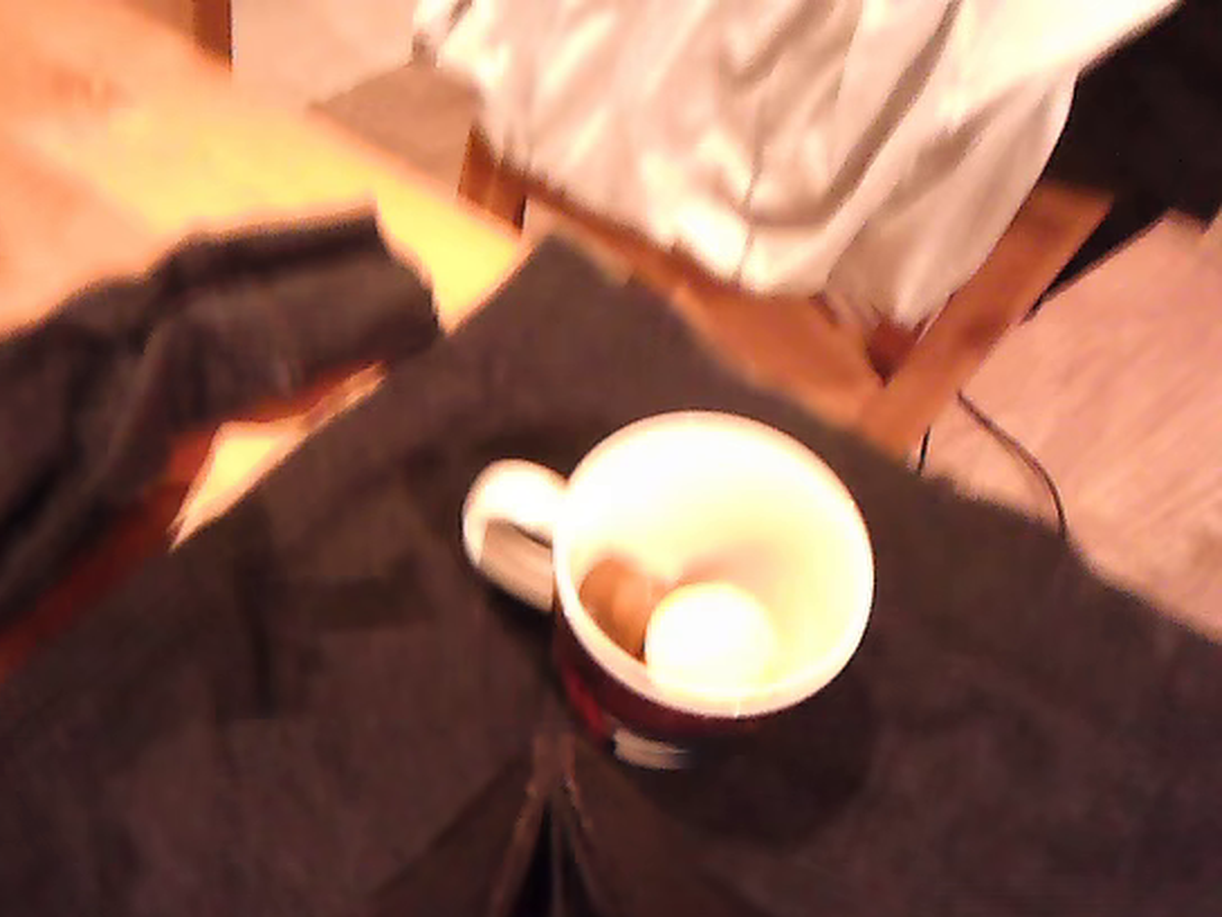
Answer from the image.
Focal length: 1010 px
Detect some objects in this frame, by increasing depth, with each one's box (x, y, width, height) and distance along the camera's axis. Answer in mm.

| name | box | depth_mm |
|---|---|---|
| white ball | [645, 582, 132, 117] | 273 |
| white and red mug | [463, 411, 411, 355] | 290 |
| brown ball | [580, 555, 87, 104] | 308 |
| white cloth | [416, 0, 759, 326] | 433 |
| wooden chair | [458, 126, 649, 330] | 523 |

